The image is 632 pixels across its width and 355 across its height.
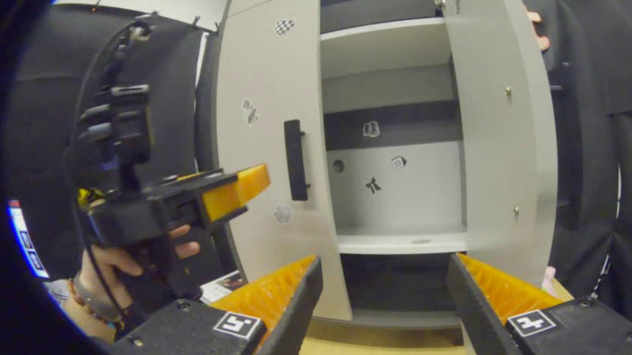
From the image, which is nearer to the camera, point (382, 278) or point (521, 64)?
point (521, 64)

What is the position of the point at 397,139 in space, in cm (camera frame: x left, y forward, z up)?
(-18.9, 57.0, 10.0)

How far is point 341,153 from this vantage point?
640 mm

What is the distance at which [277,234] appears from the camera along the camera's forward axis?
0.48 meters

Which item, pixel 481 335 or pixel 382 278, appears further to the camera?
pixel 382 278

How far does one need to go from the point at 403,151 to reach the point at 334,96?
0.23m

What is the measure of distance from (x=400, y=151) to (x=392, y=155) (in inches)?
0.94

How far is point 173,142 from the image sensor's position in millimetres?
1006

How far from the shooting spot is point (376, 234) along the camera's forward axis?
546 mm

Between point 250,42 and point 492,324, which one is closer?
point 492,324

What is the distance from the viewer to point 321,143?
403 mm

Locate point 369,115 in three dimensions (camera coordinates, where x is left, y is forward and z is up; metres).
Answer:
(-0.126, 0.589, 0.169)

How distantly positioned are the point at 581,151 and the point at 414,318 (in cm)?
81.6

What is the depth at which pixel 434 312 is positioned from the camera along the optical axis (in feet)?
1.49

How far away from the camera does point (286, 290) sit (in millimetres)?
116

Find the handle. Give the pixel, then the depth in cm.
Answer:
(295,159), 39.7 cm

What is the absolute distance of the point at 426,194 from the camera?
56.3 cm

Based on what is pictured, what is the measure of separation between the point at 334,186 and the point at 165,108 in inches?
34.77
